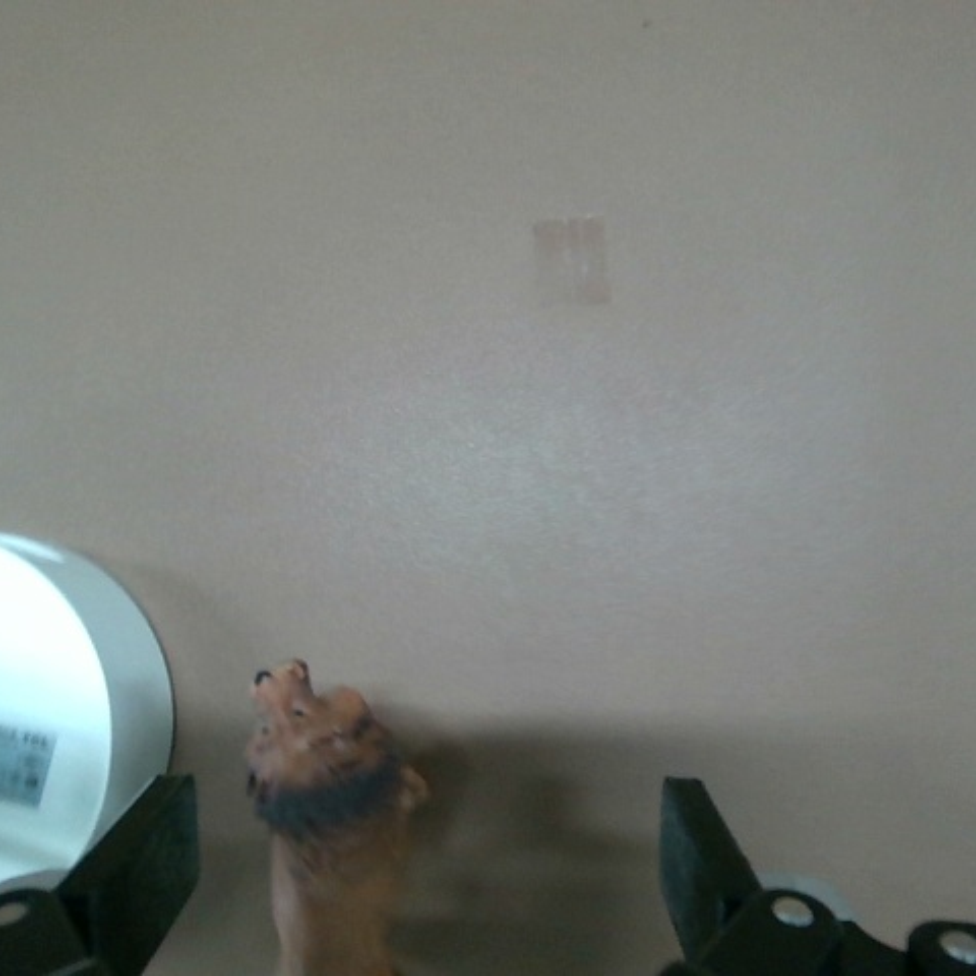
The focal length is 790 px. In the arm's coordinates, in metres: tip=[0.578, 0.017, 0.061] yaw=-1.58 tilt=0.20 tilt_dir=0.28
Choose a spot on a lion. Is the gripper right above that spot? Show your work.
Lion: pixel (324, 816)
Spot straight below the gripper: (459, 732)
Error right in the image ≈ -0.025 m
Error up in the image ≈ -0.006 m
Image right, in the arm's axes = (cos(yaw), sin(yaw)) = (cos(-1.58), sin(-1.58)) = (-0.009, -1.000)
Image up, in the arm's axes = (-sin(yaw), cos(yaw)) = (1.000, -0.009)
Move = error right × image right + error up × image up = -0.025 × (-0.009, -1.000) + (-0.006) × (1.000, -0.009) = (-0.006, 0.025) m
New position = tip + move = (0.578, 0.017) + (-0.006, 0.025) = (0.572, 0.042) m
Distance to move = √((-0.006)² + 0.025²) = 0.026 m
Lined up (within 0.02 m)? 0.026 ≥ 0.02, so no
